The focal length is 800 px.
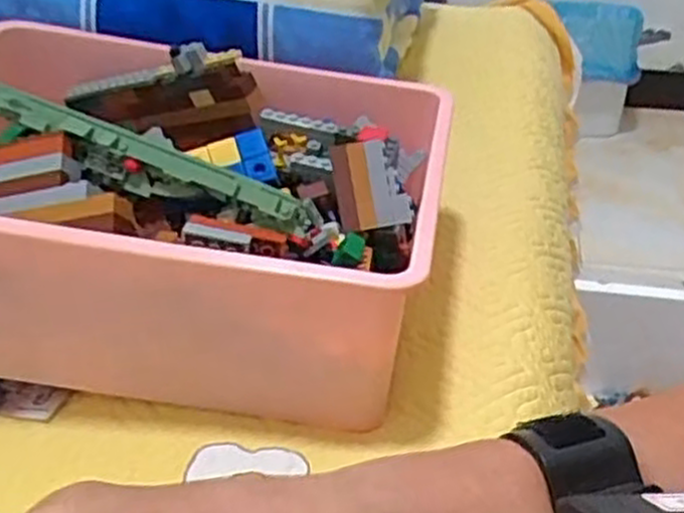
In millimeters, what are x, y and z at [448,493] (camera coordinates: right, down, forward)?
(33, 73, 240)

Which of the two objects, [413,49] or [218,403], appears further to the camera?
[413,49]

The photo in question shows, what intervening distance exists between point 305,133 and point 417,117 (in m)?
0.09

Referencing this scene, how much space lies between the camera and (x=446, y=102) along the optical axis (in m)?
0.53

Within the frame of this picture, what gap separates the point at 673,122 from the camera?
183.7cm

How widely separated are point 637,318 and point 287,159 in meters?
0.64

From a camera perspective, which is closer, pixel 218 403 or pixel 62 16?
pixel 218 403

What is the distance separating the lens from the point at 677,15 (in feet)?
5.86

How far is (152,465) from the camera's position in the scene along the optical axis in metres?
0.41

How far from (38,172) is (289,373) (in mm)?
166

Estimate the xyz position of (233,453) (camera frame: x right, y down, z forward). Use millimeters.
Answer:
(-53, 99, 404)

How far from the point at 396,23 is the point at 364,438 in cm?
56.7

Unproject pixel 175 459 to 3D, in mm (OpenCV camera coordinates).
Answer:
(-82, 102, 407)

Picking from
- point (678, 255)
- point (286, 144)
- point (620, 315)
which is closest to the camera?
point (286, 144)

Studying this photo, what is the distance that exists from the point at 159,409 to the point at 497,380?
186mm

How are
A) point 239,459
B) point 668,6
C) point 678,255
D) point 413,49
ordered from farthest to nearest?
1. point 668,6
2. point 678,255
3. point 413,49
4. point 239,459

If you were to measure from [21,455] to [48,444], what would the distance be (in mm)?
14

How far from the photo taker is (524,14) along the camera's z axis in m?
1.01

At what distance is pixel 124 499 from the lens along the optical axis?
24.6cm

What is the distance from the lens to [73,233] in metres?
0.37

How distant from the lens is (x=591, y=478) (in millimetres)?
253

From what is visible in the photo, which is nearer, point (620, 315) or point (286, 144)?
point (286, 144)

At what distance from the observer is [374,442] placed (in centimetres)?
41.3
